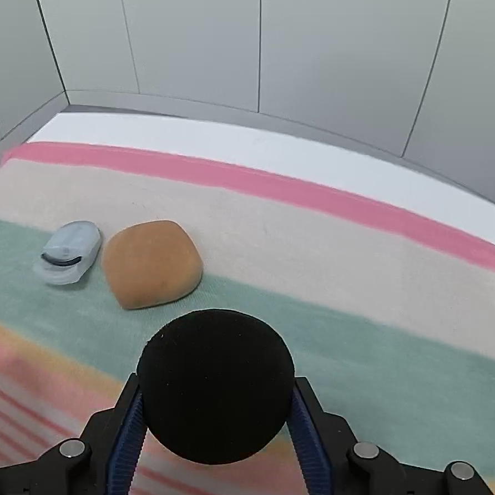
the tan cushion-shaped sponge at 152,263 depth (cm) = 21.4
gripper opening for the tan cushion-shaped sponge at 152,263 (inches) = 2.4
